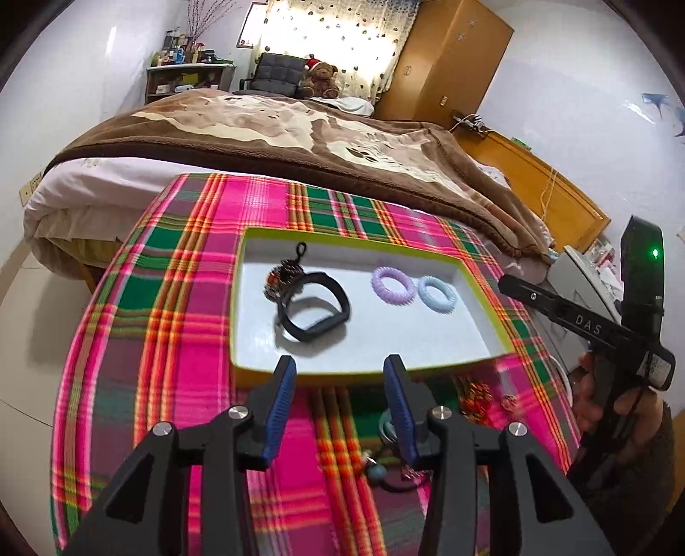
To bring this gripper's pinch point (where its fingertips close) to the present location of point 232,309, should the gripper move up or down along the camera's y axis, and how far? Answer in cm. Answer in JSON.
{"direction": "up", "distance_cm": 2.4}

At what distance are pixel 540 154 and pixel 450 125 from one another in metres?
0.834

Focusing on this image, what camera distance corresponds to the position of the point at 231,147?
0.453 meters

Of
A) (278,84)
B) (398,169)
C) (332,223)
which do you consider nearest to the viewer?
(332,223)

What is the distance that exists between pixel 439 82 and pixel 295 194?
199.4cm

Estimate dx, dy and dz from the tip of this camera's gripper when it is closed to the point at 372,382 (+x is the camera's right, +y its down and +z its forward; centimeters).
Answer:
(2.7, 3.3, 6.4)

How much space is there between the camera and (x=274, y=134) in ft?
2.421

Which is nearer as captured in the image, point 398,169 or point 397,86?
point 398,169

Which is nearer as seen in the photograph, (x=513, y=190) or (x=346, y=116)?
(x=513, y=190)

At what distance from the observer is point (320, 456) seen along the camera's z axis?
15.4cm

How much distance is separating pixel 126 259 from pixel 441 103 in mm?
2236

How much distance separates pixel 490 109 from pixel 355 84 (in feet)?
4.225

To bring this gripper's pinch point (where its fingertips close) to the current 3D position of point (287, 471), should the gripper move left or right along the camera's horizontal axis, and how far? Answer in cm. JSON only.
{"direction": "left", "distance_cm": 3.2}

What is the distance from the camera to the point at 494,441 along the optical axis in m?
0.065

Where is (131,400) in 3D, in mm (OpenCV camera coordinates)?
(-142, 73, 128)

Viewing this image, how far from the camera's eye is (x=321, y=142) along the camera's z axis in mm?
863

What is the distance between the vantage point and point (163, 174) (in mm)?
386

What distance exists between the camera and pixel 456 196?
30.54 inches

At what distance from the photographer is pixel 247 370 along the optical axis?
14.8 cm

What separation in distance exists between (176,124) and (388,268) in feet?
2.371

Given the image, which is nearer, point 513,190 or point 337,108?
point 513,190

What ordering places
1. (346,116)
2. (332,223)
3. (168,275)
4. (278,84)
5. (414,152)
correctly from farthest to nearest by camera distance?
(278,84), (346,116), (414,152), (332,223), (168,275)

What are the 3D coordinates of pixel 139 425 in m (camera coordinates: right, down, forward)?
(-0.131, 0.086, 0.121)

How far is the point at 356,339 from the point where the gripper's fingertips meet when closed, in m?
0.100

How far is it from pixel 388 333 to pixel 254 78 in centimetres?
255.7

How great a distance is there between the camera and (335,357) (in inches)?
8.26

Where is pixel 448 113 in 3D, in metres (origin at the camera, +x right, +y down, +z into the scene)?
(0.881, -1.452, 1.605)
